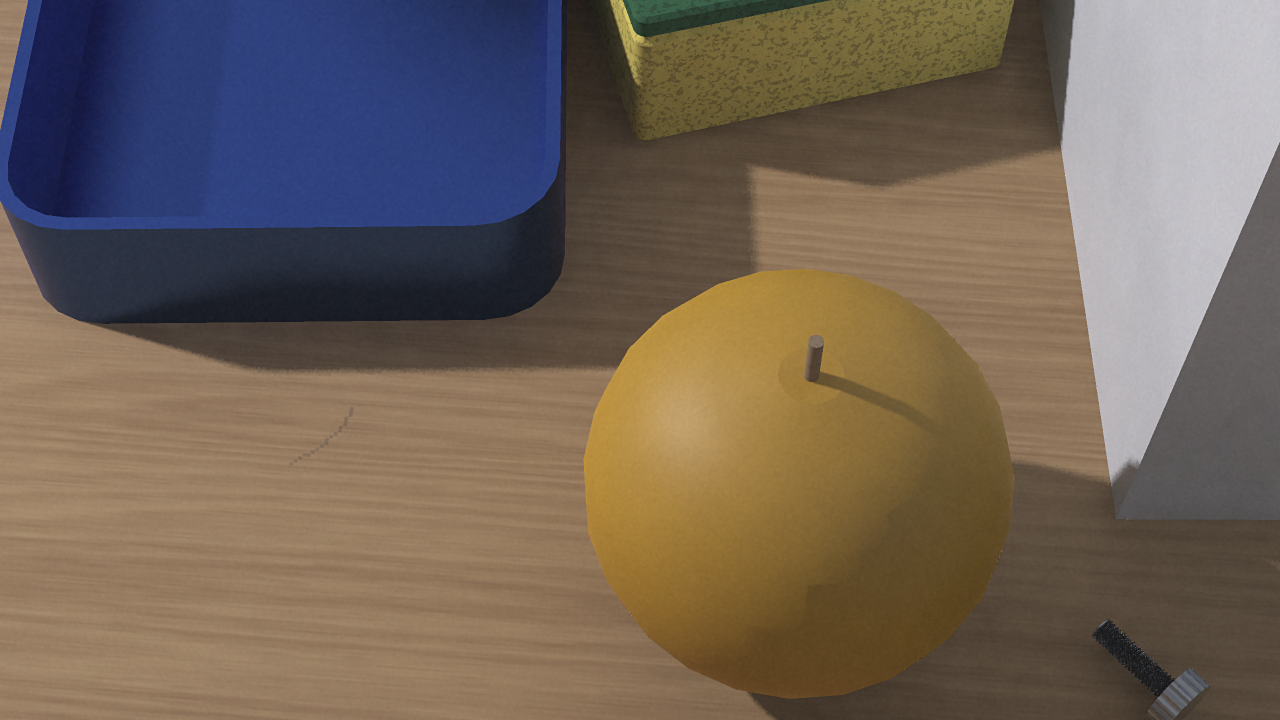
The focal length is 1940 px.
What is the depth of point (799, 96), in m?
0.435
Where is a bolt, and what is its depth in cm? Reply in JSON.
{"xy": [1152, 675], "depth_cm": 35.7}
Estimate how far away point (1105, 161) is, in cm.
39.4
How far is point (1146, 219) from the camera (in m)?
0.362
